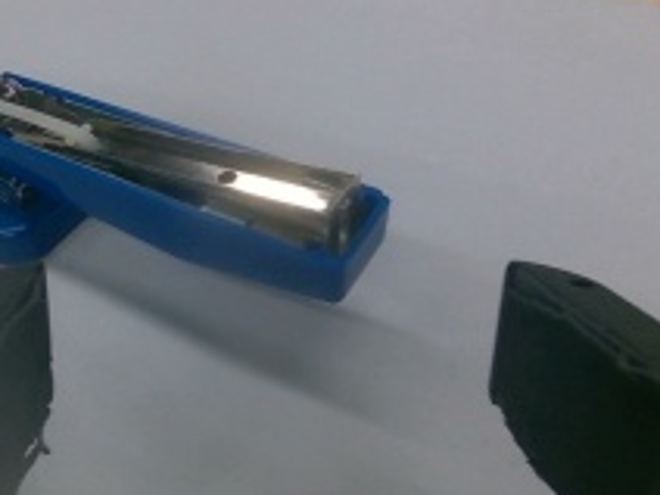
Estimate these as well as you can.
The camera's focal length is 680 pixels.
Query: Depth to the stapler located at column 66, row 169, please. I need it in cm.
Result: 14.9
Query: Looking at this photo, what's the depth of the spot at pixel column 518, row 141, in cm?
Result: 21.4
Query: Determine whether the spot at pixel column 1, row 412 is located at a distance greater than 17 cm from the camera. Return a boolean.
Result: False
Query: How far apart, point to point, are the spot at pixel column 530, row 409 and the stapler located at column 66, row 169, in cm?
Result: 11.0
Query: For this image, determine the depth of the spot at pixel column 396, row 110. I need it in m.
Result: 0.224
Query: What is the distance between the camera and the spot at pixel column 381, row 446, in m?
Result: 0.140
